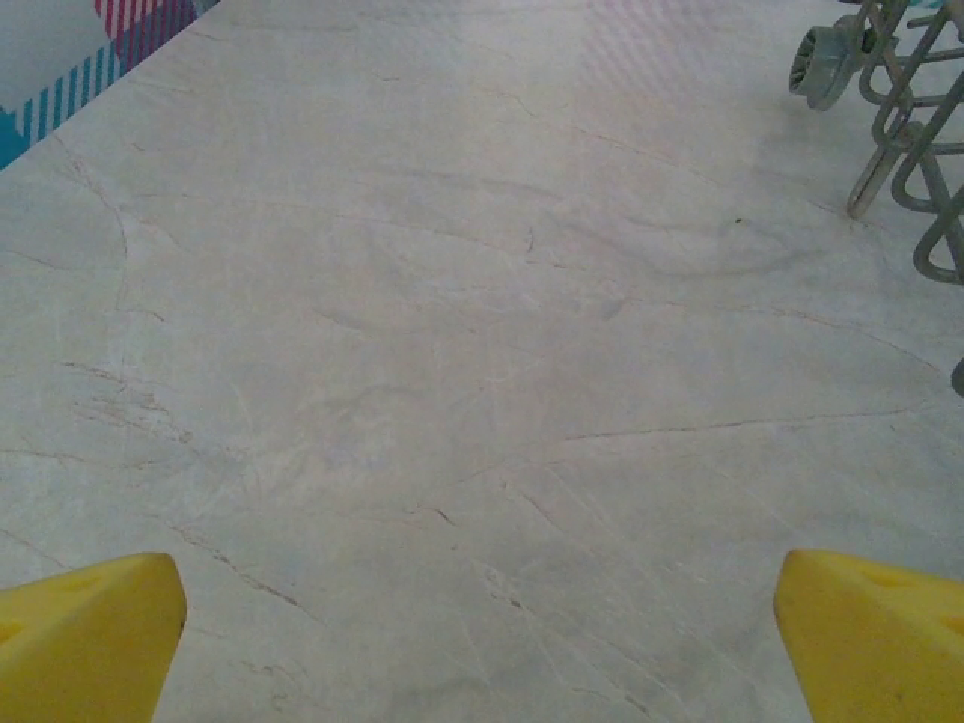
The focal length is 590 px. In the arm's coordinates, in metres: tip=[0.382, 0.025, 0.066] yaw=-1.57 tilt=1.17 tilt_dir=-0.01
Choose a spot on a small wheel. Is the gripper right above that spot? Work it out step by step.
Small wheel: pixel (821, 64)
Going straight down, the gripper lands at: (472, 664)
Gap right in the picture ≈ 0.143 m
Gap up in the picture ≈ 0.214 m
Picture right, in the arm's axes = (cos(yaw), sin(yaw)) = (cos(-1.57), sin(-1.57)) = (0.001, -1.000)
Picture up, in the arm's axes = (-sin(yaw), cos(yaw)) = (1.000, 0.001)
Move = gap right * picture right + gap up * picture up = 0.143 * (0.001, -1.000) + 0.214 * (1.000, 0.001) = (0.214, -0.143) m
Target = tip + move = (0.382, 0.025) + (0.214, -0.143) = (0.596, -0.118) m
Distance to move = sqrt(0.214^2 + (-0.143)^2) = 0.257 m
Lined up (within 0.02 m)? 0.257 >= 0.02, so no
